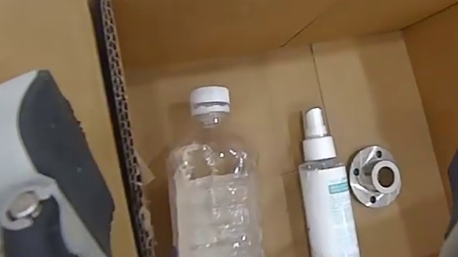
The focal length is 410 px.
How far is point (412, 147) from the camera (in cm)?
40.2
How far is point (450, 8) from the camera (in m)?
0.359
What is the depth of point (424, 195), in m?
0.394
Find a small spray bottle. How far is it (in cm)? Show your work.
Location: (323, 176)
Edge pixels: (302, 195), (349, 188)
Size in the image = √((349 - 302)² + (195 - 188)²) = 48 px
Actual size ≈ 3.7 cm
Depth = focal length × actual size / size in the image = 410 × 3.7 / 48 = 31.6 cm
